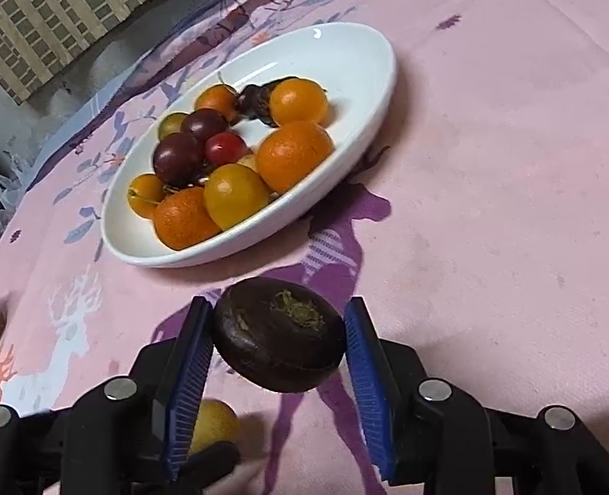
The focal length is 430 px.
the dark fruit near column 278, row 342 / the point at column 423, row 45 distance (inches) = 10.5
the point at column 167, row 122 vs the dark fruit near column 278, row 342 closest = dark fruit near column 278, row 342
the point at column 73, row 316 camera depth (inches) = 12.4
Distance (the point at column 167, row 122, the point at column 411, row 327) (inches) = 11.1
